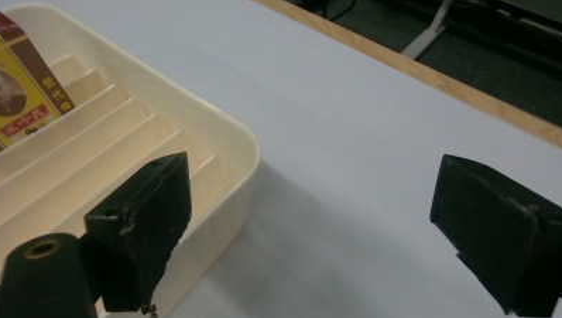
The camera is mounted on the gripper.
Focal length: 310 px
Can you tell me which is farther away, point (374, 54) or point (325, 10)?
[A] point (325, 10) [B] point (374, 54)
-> A
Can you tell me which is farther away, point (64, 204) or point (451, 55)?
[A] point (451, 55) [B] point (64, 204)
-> A
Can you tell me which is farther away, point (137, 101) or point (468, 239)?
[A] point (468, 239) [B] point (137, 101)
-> B
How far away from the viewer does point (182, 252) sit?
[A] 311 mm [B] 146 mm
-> B
